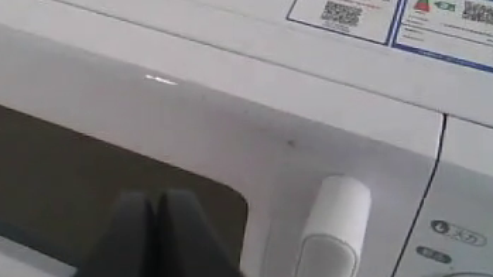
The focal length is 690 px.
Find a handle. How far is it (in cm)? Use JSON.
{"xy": [327, 262], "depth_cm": 24.7}
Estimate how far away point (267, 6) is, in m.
0.32
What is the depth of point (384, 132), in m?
0.26
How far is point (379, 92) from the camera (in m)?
0.27
